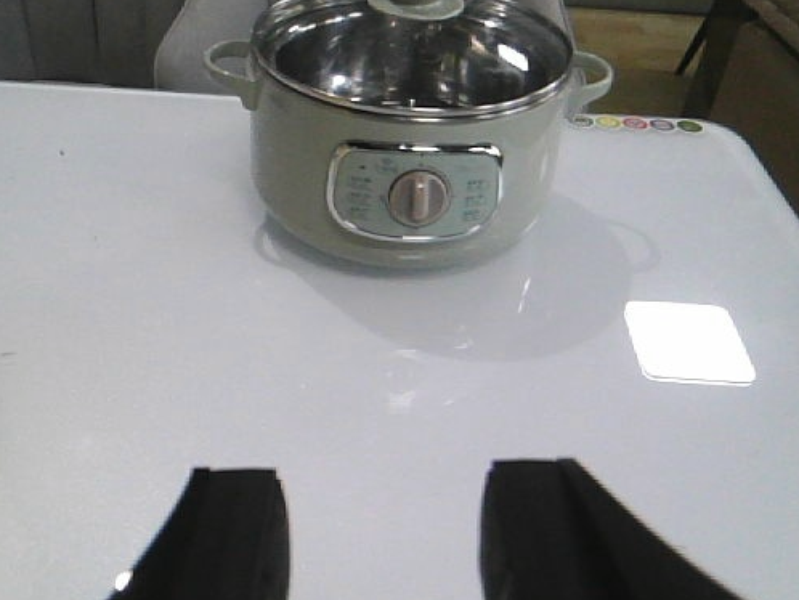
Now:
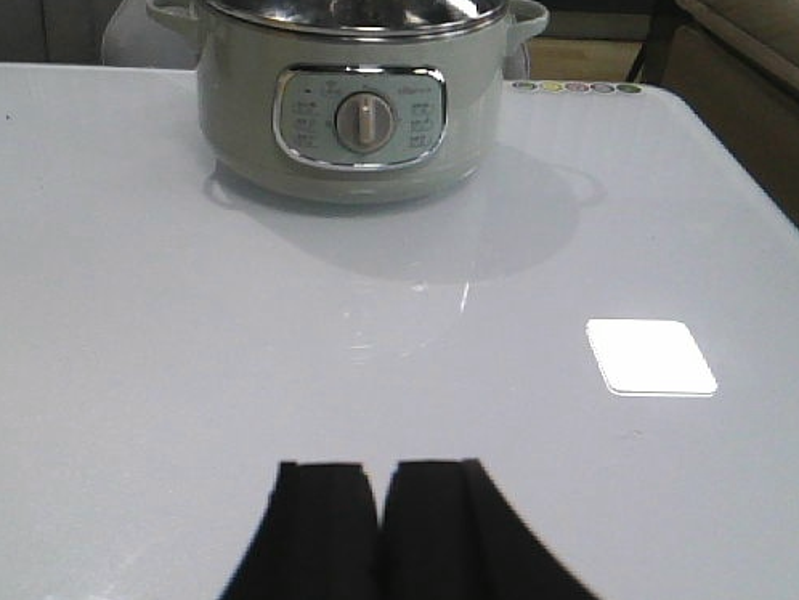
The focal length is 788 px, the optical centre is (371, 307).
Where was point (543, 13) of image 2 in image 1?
[607, 73]
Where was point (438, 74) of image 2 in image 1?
[495, 151]
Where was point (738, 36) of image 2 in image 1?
out of view
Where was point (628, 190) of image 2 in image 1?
[684, 252]
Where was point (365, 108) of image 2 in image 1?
[419, 185]
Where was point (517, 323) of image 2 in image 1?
[564, 414]
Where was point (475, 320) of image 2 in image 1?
[522, 409]
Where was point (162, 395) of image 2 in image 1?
hidden
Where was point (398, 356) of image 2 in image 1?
[444, 452]
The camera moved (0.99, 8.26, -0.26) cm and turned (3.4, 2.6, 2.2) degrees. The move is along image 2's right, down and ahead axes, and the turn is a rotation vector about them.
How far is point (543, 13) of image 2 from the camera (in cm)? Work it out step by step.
Match in image 1: (607, 73)
Lens distortion: small
With the camera's turn undone = (607, 73) rotated by (-3.4, -2.6, -2.2) degrees = (557, 118)
Parallax in y = 118 − 13 = 105 px
Pixels from centre = 118 − 307 = -189 px
Depth = (focal length × move down − pixels from centre × move ahead) / parallax = (788 × 8.26 − (-189) × (-0.26)) / 105 = (6508.88 − 49.14) / 105 = 6459.74 / 105 = 61.5 cm
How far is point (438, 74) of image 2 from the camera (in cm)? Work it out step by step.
Match in image 1: (495, 151)
Lens distortion: small
With the camera's turn undone = (495, 151) rotated by (-3.4, -2.6, -2.2) degrees = (452, 196)
Parallax in y = 196 − 74 = 122 px
Pixels from centre = 196 − 307 = -111 px
Depth = (focal length × move down − pixels from centre × move ahead) / parallax = (788 × 8.26 − (-111) × (-0.26)) / 122 = (6508.88 − 28.86) / 122 = 6480.02 / 122 = 53.1 cm
